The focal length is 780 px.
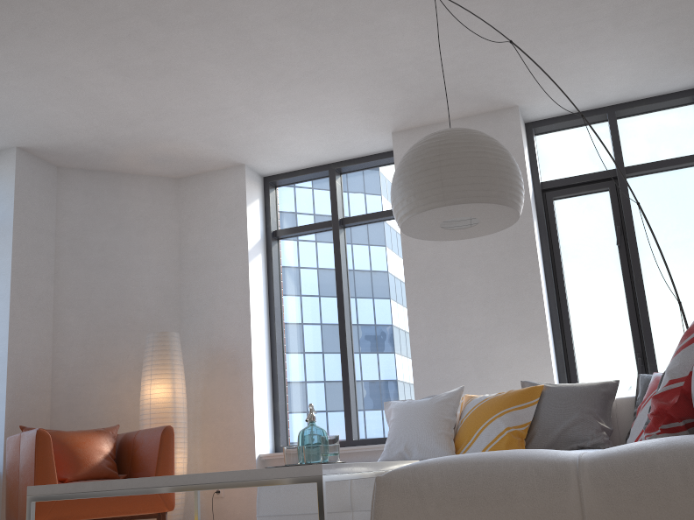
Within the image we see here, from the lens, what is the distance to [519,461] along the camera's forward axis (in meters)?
1.49

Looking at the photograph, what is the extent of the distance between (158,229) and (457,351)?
276 cm

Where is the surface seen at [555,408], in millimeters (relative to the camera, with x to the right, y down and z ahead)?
(1127, 801, 4159)

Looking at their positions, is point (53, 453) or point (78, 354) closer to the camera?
point (53, 453)

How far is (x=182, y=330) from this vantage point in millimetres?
6437

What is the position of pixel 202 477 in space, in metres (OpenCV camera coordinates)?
(-0.45, 0.68, 2.43)

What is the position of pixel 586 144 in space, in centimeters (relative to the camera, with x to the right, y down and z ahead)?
(187, -90, 607)

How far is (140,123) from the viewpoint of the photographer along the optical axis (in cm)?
574

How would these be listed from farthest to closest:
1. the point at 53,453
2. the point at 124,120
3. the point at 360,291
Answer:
the point at 360,291, the point at 124,120, the point at 53,453

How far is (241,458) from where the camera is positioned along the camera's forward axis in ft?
19.7

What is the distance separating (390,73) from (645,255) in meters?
2.32

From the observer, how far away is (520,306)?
550 centimetres

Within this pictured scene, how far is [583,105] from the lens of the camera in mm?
5919

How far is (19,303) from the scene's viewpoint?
5753 mm

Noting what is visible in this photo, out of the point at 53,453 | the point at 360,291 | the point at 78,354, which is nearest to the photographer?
the point at 53,453

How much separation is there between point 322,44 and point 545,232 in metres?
2.27

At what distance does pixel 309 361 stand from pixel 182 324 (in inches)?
43.3

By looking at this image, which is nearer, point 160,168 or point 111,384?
point 111,384

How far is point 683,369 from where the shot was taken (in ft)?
6.93

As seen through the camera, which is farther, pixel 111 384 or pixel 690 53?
pixel 111 384

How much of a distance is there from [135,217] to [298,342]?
5.66ft

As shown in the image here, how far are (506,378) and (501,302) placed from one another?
0.54 m

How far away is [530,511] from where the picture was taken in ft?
4.64
